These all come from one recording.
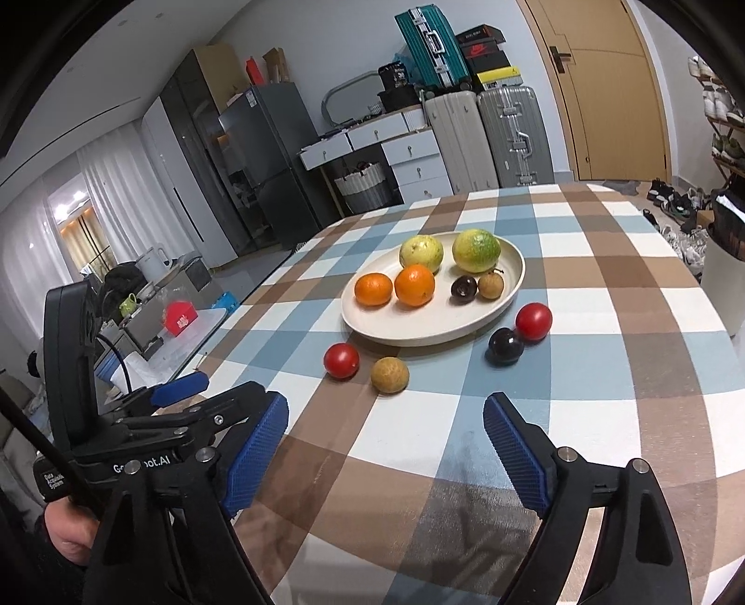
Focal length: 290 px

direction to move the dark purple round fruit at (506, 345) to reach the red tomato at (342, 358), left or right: left
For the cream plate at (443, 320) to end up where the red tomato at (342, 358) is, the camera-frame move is 90 millimetres to the left, 32 millimetres down and 23 millimetres back.
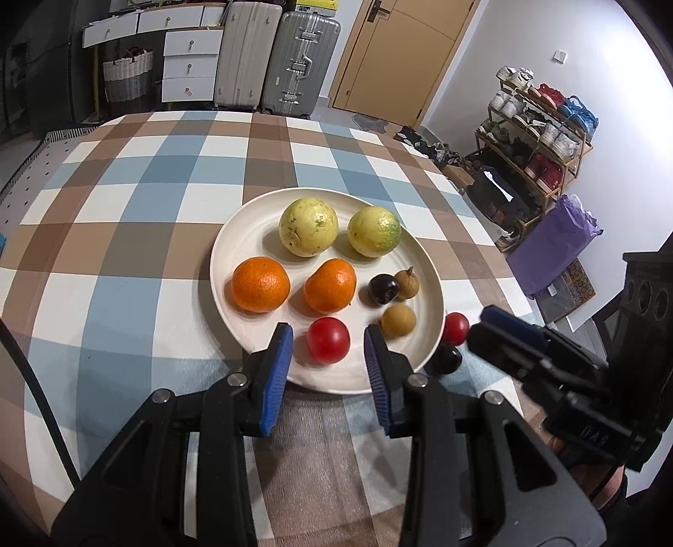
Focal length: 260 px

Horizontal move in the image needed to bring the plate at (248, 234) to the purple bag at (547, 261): right.
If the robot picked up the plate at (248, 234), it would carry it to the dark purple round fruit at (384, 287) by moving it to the right in the frame.
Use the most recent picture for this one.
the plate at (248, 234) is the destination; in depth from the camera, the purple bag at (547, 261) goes closer
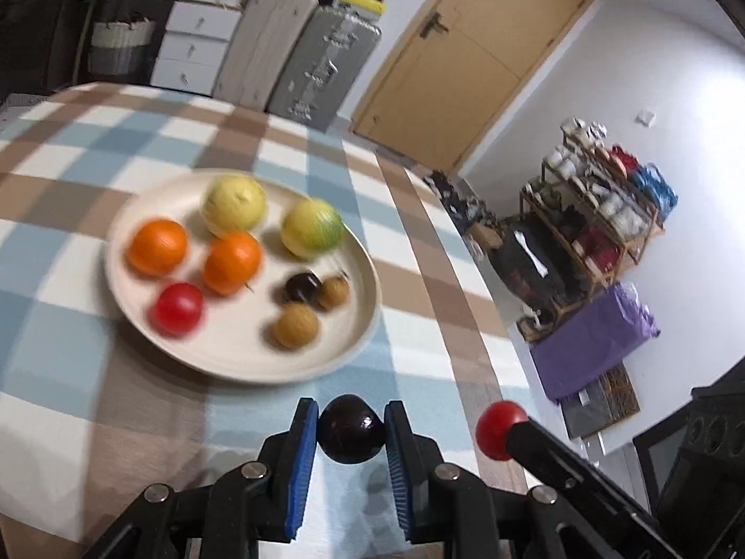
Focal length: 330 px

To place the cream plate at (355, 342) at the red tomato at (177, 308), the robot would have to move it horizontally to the left in the image.
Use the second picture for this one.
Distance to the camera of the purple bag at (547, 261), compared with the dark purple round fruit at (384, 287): farther.
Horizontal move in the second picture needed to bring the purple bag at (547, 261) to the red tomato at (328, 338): left.
